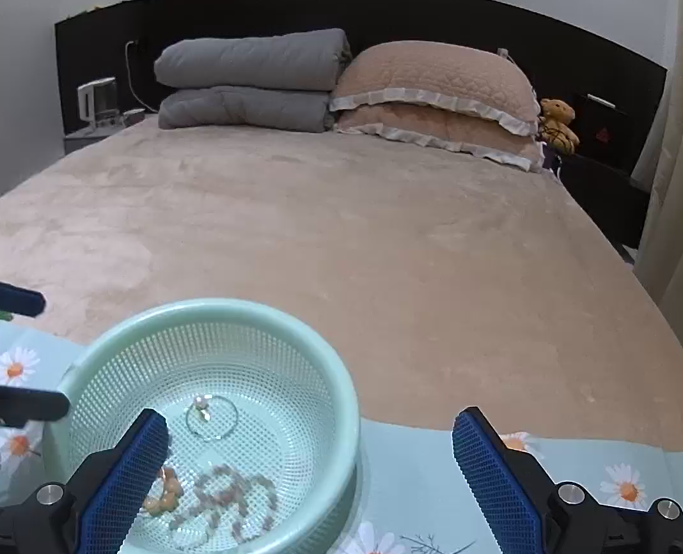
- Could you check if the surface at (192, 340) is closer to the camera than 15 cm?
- no
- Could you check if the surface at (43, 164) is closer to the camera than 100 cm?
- no
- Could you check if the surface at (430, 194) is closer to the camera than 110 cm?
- yes
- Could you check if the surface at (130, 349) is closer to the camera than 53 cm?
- yes
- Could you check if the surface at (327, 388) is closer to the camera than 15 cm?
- no
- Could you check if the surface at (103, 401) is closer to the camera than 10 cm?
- no
